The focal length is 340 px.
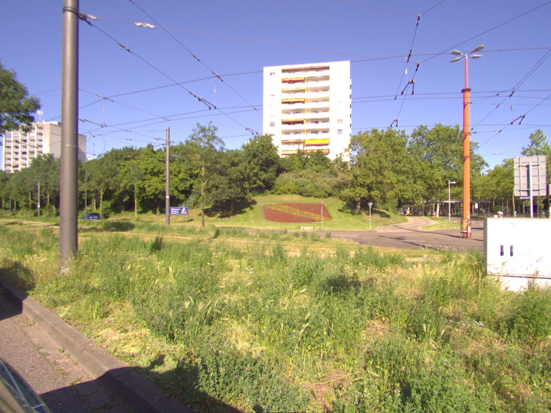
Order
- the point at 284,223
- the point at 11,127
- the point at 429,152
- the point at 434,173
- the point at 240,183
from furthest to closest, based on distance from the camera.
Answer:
1. the point at 429,152
2. the point at 434,173
3. the point at 240,183
4. the point at 284,223
5. the point at 11,127

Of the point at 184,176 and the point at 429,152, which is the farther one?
the point at 429,152

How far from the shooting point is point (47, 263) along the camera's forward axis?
7.49 meters

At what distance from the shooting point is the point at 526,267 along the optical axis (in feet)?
20.7

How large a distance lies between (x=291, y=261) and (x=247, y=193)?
45.8 meters

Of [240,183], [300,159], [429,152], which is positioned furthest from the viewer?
[429,152]

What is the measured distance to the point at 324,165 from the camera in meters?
63.8

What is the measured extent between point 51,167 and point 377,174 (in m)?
47.9

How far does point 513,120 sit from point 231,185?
112ft

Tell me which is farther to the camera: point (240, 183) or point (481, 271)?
point (240, 183)

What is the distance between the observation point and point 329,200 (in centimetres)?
5277

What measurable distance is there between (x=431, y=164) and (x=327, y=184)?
34.8 m

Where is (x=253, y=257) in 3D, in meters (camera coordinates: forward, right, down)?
(10.74, -0.67, 1.54)

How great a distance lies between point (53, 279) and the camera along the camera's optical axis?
6.54 meters

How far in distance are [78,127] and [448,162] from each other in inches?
2820

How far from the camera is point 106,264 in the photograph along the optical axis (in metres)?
7.34

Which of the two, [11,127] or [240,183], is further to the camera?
[240,183]

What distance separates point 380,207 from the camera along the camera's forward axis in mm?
56704

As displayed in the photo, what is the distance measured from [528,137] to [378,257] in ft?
194

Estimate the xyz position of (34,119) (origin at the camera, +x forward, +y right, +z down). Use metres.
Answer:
(16.20, -11.19, -3.92)

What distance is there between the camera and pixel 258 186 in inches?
2067

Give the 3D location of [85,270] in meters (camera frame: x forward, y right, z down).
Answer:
(6.93, -3.77, 1.24)

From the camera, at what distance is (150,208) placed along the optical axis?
61456mm
